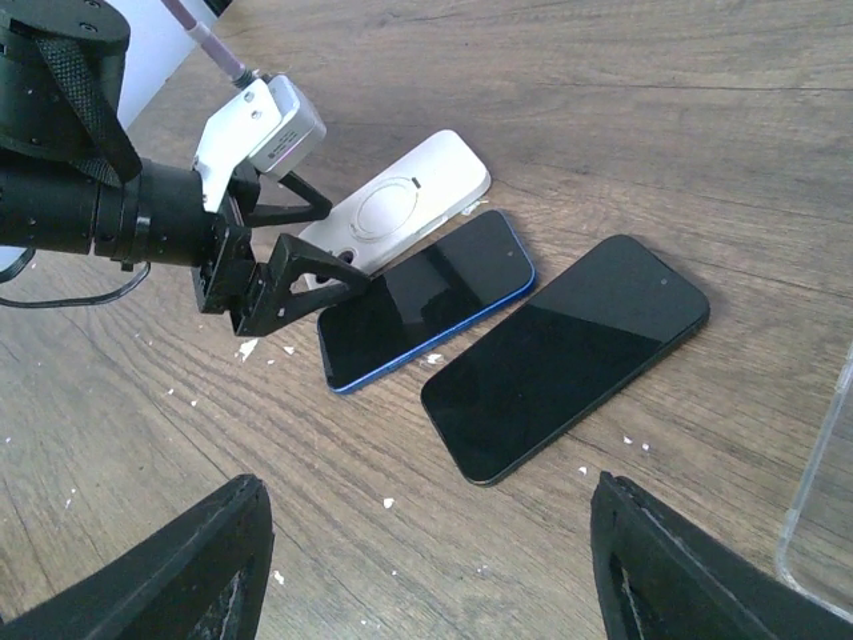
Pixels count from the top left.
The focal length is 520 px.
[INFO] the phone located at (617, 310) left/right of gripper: Right.
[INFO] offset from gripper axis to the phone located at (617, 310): 10 centimetres right; 4 centimetres down.
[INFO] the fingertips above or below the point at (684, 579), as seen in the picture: Above.
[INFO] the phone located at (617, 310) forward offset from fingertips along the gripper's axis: 17 centimetres.
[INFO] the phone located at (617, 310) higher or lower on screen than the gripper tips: Higher.
